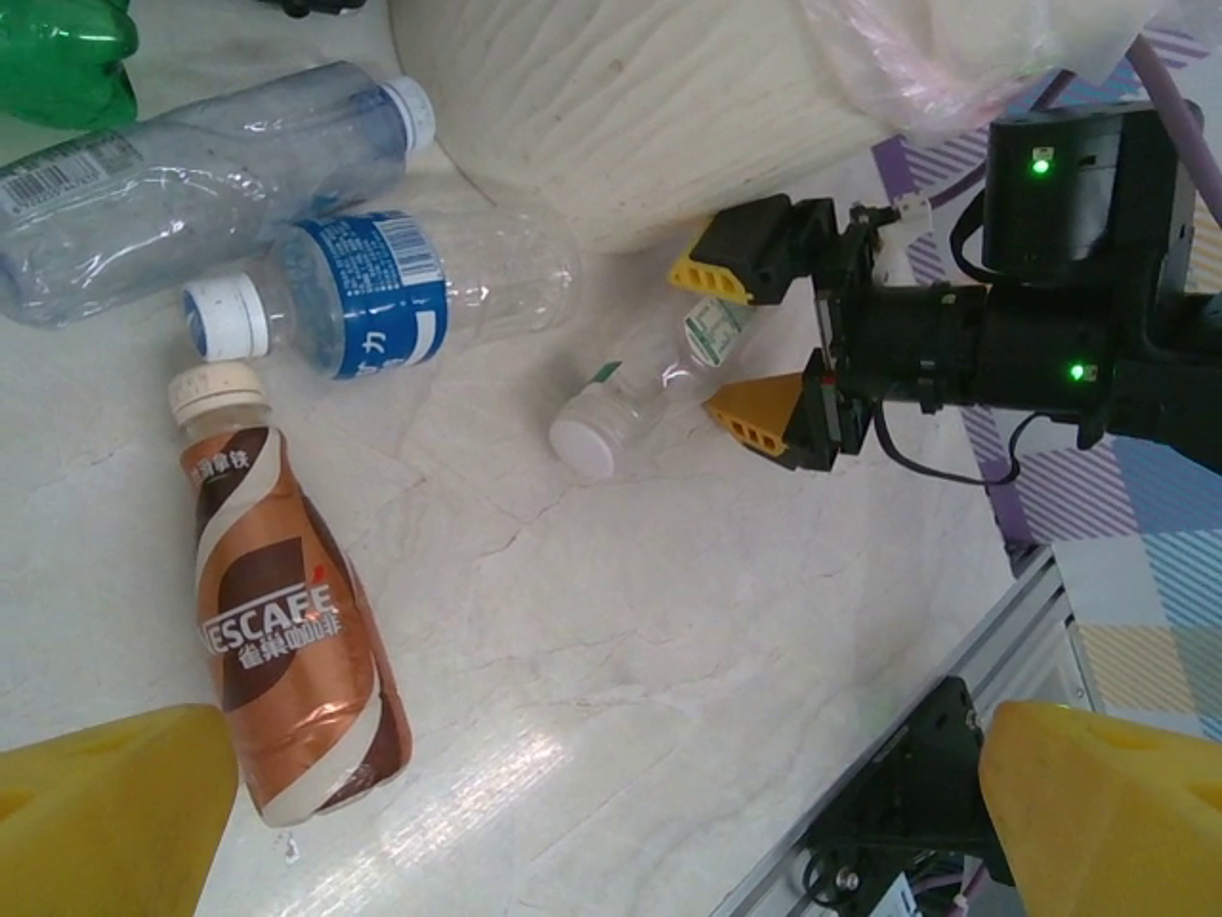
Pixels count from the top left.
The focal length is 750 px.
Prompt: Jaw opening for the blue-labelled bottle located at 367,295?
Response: 5.9 centimeters

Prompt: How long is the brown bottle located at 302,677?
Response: 16.1 centimeters

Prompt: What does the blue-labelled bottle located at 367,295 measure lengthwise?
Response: 16.4 centimeters

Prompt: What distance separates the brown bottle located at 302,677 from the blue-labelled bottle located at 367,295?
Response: 13.7 centimeters

